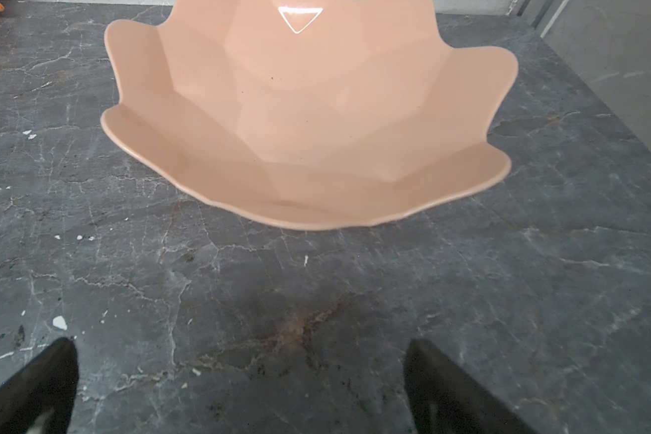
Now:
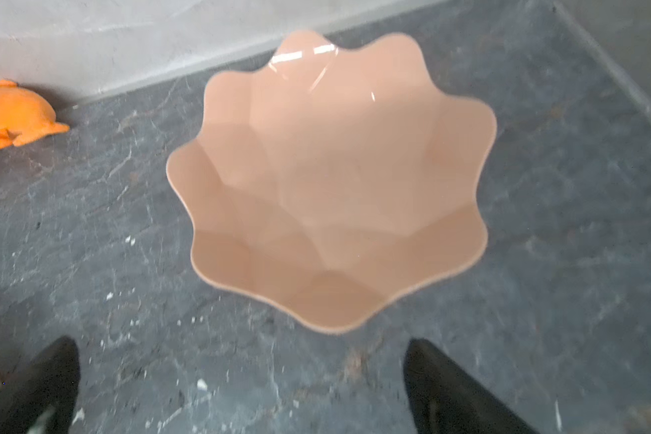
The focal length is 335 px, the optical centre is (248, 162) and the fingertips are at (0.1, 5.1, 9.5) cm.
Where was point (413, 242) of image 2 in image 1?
[400, 184]
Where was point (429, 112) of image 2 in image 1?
[433, 63]
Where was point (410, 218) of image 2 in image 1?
[396, 166]
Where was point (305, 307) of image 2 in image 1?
[249, 210]
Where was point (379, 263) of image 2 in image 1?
[355, 198]
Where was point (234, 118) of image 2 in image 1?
[207, 30]
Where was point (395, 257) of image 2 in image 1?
[374, 199]
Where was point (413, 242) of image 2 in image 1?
[400, 184]
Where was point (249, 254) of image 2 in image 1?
[187, 162]
